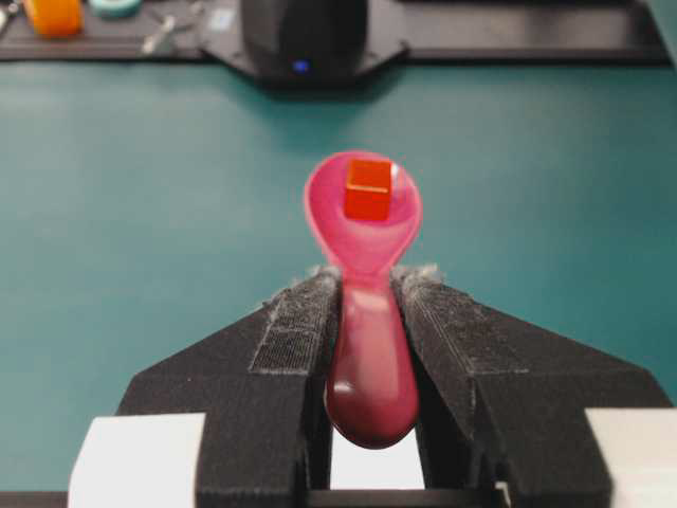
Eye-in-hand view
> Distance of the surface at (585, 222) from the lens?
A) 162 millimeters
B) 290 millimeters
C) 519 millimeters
C)
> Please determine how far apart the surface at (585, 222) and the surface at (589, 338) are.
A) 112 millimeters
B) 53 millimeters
A)
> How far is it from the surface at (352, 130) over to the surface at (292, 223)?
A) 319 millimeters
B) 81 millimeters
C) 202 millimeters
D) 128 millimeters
D)
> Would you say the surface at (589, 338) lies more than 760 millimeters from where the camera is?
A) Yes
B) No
B)
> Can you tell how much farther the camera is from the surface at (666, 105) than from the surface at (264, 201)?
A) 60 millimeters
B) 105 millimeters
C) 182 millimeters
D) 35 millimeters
B)
